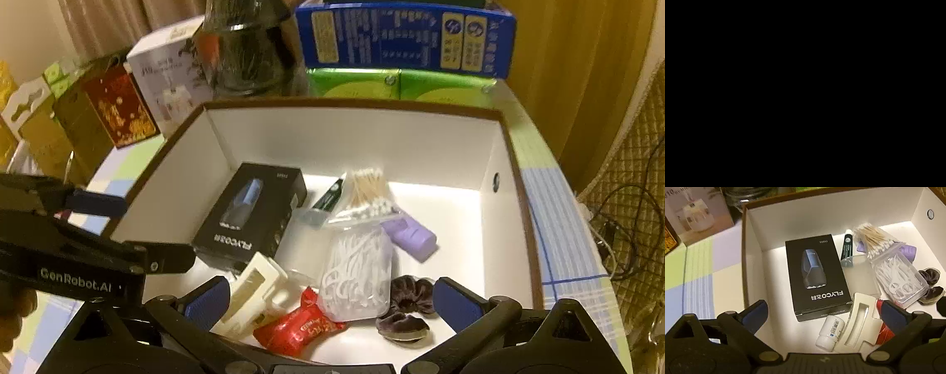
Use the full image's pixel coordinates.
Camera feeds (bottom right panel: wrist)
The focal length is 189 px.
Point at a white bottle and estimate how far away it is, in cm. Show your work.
Location: (830, 332)
Edge pixels: (820, 329), (839, 337)
Apparent span = sqrt((839 - 820)^2 + (337 - 329)^2) = 21 px
Actual span ≈ 2.8 cm
Depth = focal length * actual span / apparent span = 189 * 2.8 / 21 = 25.2 cm
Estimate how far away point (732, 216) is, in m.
0.401
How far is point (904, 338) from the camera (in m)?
0.069
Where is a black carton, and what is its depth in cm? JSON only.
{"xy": [817, 275], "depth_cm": 26.9}
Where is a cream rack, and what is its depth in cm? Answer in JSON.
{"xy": [857, 327], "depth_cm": 24.8}
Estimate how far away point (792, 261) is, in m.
0.284
